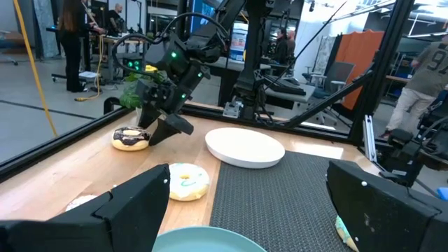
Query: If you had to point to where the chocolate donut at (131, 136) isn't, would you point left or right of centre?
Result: Right
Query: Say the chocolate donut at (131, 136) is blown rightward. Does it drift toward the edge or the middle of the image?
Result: The middle
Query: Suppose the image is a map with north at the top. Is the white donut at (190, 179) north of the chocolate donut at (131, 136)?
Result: No
